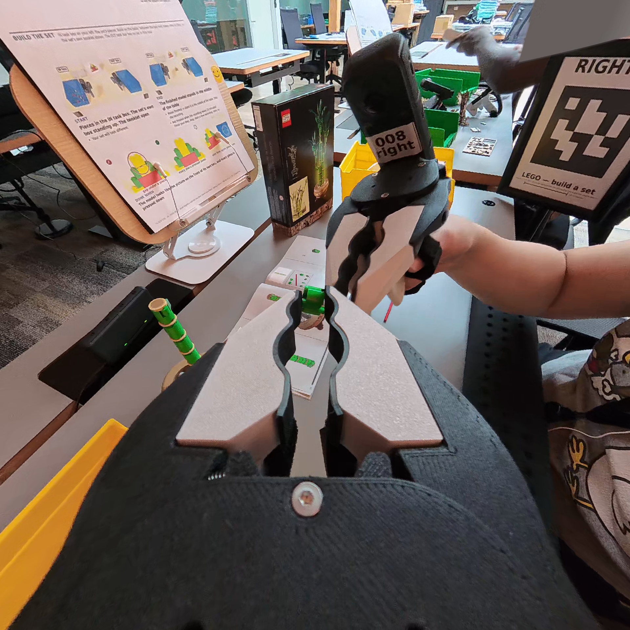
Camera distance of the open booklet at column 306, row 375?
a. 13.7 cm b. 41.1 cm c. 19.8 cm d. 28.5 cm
b
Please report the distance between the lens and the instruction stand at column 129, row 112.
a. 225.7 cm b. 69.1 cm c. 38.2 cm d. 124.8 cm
c
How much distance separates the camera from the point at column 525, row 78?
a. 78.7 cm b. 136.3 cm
a
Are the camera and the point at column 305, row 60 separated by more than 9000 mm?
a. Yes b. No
b
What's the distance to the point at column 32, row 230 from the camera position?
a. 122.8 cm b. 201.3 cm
b
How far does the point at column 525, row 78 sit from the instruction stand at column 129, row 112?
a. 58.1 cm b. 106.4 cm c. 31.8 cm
b
